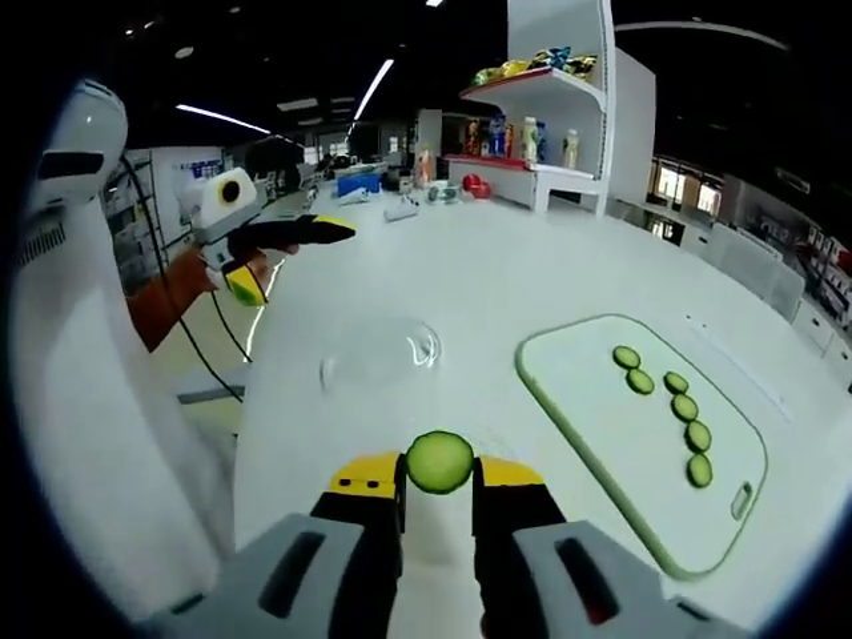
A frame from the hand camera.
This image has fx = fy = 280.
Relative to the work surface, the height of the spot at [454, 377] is 0 mm.
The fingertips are 56 mm off the work surface.
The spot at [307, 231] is 104 mm above the work surface.
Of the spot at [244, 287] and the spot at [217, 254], the spot at [217, 254] is higher.
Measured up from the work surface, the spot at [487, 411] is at 0 mm.
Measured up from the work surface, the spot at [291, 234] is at 103 mm.
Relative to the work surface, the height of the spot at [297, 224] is 113 mm.
